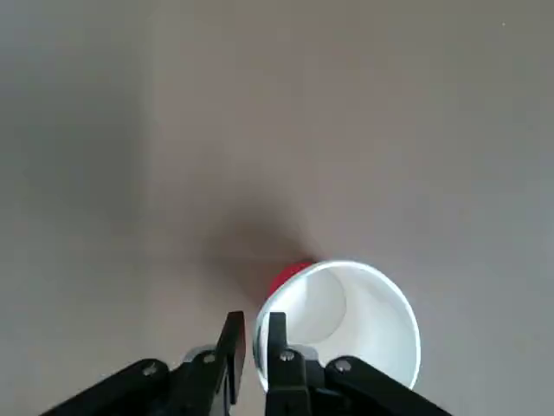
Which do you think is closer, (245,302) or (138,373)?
(138,373)

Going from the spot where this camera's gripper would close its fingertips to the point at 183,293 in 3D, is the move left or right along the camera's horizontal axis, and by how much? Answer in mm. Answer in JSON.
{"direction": "left", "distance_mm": 53}

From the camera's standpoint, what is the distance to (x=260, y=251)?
224mm

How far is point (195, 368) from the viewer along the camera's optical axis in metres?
0.103

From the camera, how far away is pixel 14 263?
0.684ft

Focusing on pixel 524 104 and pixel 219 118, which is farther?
pixel 524 104

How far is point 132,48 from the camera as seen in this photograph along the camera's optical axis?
0.724 feet

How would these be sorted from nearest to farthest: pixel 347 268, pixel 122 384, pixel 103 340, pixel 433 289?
pixel 122 384, pixel 347 268, pixel 103 340, pixel 433 289

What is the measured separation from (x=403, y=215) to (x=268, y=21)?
0.540 feet

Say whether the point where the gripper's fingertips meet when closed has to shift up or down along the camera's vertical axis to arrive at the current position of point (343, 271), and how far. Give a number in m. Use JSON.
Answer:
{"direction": "up", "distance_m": 0.020}

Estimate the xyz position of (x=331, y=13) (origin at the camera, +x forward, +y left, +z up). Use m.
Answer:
(0.236, -0.038, 0.139)

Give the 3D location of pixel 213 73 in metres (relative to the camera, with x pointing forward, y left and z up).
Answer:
(0.226, 0.044, 0.092)

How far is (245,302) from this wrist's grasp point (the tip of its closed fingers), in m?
0.068

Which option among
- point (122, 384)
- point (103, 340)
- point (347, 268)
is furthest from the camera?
point (103, 340)

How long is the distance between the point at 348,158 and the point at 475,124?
3.92 inches

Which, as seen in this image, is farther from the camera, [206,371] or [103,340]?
[103,340]

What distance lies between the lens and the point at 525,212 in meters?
0.244

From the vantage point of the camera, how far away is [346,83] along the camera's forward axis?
235mm

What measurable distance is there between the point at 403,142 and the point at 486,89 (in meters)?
0.077

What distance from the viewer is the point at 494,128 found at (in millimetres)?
244

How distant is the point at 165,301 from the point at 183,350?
0.034 m

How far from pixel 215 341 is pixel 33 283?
12.1cm

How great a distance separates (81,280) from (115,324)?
35 mm

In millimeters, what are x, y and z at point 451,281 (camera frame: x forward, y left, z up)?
(236, -123, -51)

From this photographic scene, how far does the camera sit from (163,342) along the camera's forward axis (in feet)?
0.707

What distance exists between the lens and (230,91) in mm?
226

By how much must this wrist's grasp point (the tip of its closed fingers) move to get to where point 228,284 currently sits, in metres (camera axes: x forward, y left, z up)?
(0.065, 0.024, 0.005)
